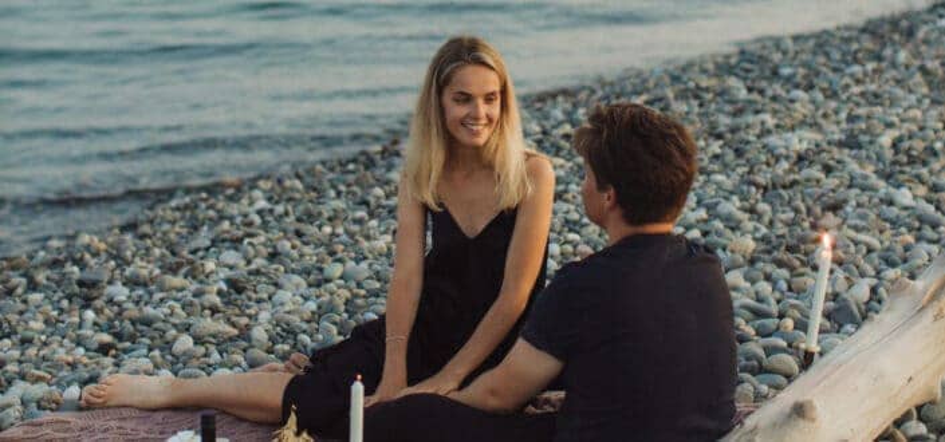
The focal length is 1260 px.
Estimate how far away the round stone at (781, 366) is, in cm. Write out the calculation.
Edge pixels: (764, 362), (799, 370)
Physical size: about 15.9 cm
Size in pixels = sqrt((799 - 764)^2 + (370 - 362)^2) = 36 px
Distance = focal length * physical size / size in pixels = 1260 * 15.9 / 36 = 556.5 cm
